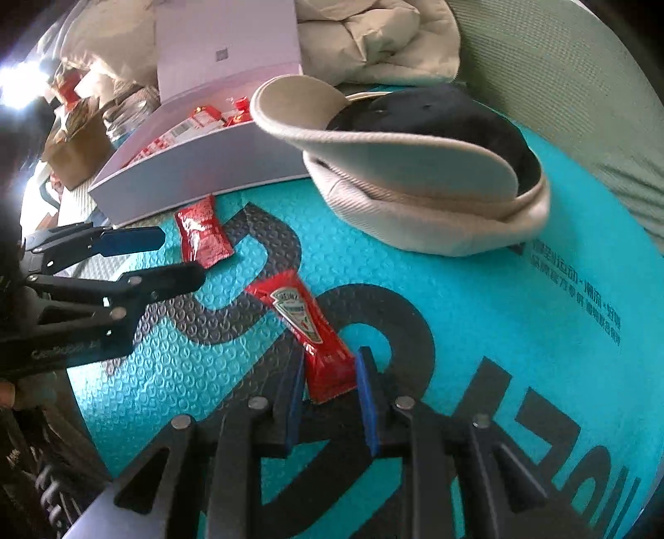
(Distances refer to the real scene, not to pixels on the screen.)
### Between the spot at [442, 334] and the spot at [355, 429], what's the distance?
Best guess: 7.0 cm.

### If you measured from the camera, would the spot at [355, 429] or the spot at [196, 439] be closer?
The spot at [196, 439], by the look of it.

### More than 10 cm between the camera and the spot at [178, 115]? Answer yes or no.
yes

### Relative to the spot at [504, 178], how far back does the spot at [442, 334] sit?
Around 4.1 cm, I think.

### Between the spot at [521, 283] and the spot at [479, 227], what's closest to the camera?
The spot at [479, 227] is in front.

